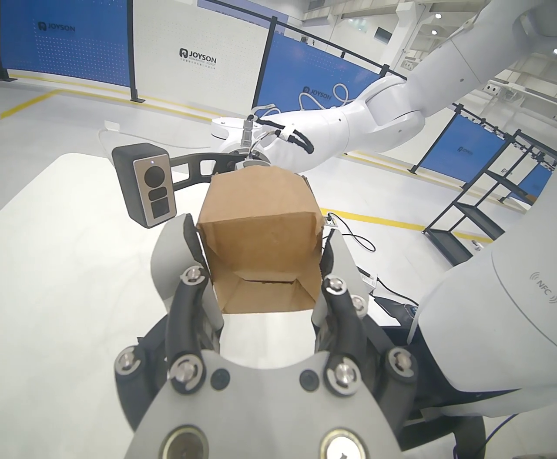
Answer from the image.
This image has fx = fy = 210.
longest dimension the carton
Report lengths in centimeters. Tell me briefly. 9.5 cm, roughly.
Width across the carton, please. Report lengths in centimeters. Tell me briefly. About 6.4 cm, judging by the image.
